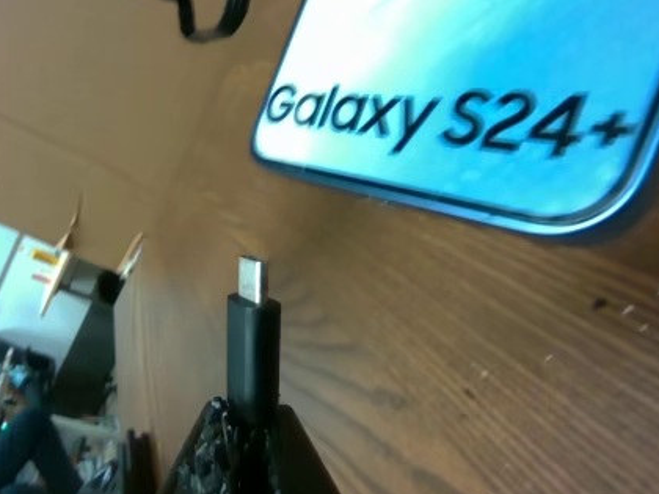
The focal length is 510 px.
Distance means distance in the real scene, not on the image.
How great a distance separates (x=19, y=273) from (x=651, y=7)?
406.0cm

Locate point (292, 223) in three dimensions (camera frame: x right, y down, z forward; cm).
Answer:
(-2.8, -1.7, 36.9)

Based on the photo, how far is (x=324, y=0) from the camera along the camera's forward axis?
4.23 inches

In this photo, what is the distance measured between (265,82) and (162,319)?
11.39 inches

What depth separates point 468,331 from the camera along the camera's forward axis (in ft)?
0.67

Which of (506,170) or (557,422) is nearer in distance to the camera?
(506,170)

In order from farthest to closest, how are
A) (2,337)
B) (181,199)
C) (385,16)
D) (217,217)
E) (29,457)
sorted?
(2,337) → (29,457) → (181,199) → (217,217) → (385,16)

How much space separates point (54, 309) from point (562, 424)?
13.445 ft

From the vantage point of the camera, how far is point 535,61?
0.07 metres

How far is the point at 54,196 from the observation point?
710 millimetres

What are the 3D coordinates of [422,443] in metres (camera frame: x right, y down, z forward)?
(0.035, 0.075, 0.199)

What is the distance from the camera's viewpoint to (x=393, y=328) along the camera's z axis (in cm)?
23.9

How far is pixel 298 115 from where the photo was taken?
0.337 ft

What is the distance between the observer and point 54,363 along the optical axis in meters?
3.43

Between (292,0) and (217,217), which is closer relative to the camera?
(217,217)

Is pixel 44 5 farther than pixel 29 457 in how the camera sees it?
No

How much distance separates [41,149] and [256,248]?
1.537 feet

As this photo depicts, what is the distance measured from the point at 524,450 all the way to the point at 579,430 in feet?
0.06

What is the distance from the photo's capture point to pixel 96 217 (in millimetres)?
747

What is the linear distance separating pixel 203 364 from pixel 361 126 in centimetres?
34.9

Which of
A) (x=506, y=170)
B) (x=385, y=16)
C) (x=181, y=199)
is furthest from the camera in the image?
(x=181, y=199)

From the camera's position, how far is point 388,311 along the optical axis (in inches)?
9.66

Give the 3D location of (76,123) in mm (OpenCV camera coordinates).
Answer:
(-364, -178, 688)
